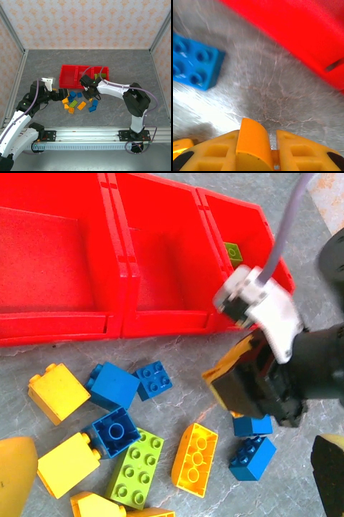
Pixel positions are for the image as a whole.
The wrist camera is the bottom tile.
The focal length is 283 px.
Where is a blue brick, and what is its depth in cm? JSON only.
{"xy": [112, 386], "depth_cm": 25.7}
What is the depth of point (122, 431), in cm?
23.6
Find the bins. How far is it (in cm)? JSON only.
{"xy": [121, 320], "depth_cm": 27.1}
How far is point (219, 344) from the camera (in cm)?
38.2
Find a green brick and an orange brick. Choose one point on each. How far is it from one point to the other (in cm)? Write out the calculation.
Green brick: pixel (136, 466), depth ≈ 25.2 cm
Orange brick: pixel (195, 448), depth ≈ 28.5 cm
Gap across the image ≈ 5.7 cm
Depth gap = 28.5 − 25.2 = 3.3 cm
Total distance = √(gap across the image² + depth gap²) = √(5.7² + 3.3²) = 6.6 cm
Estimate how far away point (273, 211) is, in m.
0.605
